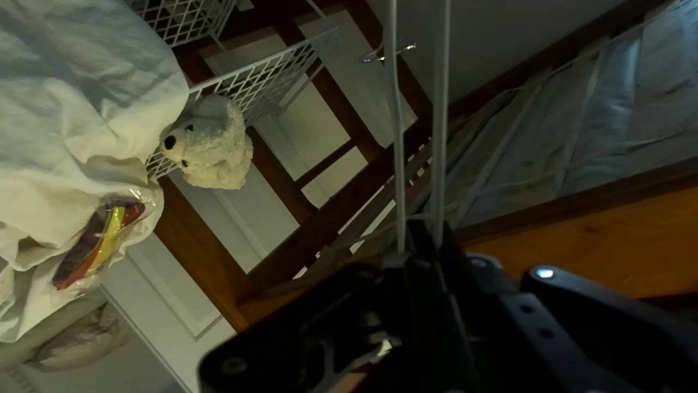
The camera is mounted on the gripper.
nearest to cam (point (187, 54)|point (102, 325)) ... point (187, 54)
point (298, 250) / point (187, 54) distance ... 52.6 centimetres
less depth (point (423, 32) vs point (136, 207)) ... point (136, 207)
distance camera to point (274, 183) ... 112.7 centimetres
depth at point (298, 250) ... 99.3 centimetres
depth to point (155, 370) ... 165.8 centimetres
